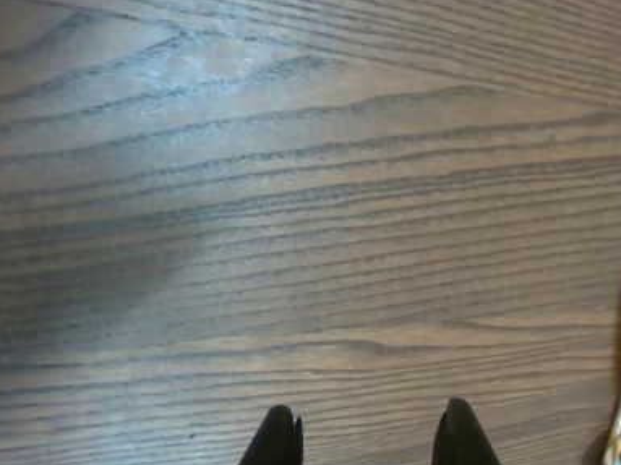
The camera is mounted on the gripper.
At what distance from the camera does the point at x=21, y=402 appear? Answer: 7.8 inches
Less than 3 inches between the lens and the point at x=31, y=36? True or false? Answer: false
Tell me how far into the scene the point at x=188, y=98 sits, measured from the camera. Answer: 7.7 inches
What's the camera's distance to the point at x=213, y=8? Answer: 7.6 inches
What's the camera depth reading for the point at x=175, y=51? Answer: 7.5 inches
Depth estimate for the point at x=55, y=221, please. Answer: 7.4 inches
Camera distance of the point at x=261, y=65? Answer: 8.0 inches
